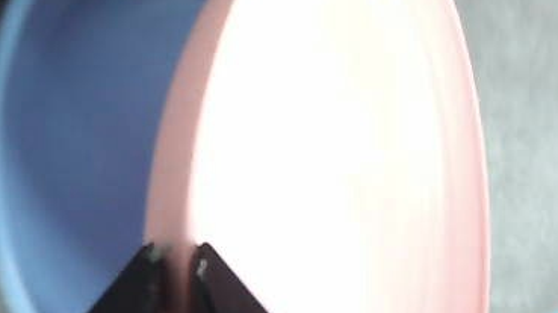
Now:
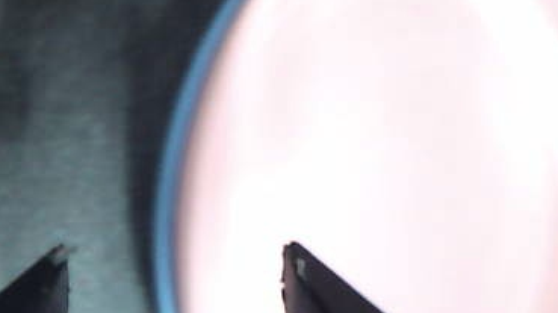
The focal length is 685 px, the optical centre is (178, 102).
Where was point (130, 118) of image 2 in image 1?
out of view
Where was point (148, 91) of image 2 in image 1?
out of view
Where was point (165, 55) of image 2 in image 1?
out of view
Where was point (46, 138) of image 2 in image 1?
out of view
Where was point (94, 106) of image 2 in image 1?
out of view
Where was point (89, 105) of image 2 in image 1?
out of view
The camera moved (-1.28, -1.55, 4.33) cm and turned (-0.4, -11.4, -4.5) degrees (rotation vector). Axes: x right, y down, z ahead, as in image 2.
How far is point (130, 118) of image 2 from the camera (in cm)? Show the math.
Match in image 1: out of view, so can't triangulate
Depth: about 18.4 cm
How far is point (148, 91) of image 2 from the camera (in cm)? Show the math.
Match in image 1: out of view, so can't triangulate
Depth: about 18.6 cm
